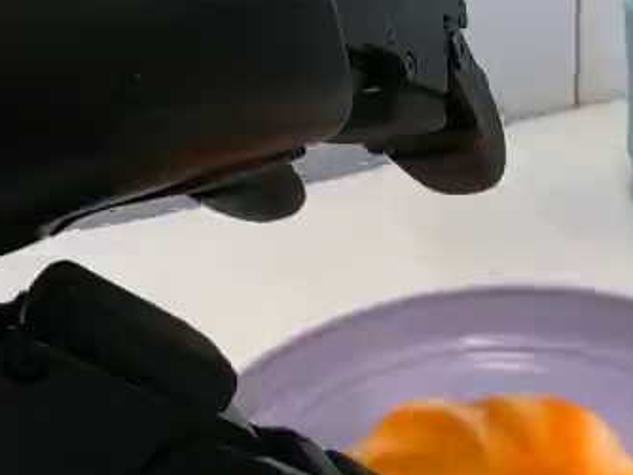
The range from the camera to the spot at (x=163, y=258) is 42.4 cm.
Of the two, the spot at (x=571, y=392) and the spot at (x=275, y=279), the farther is the spot at (x=275, y=279).
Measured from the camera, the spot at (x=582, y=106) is 50.9 cm away.
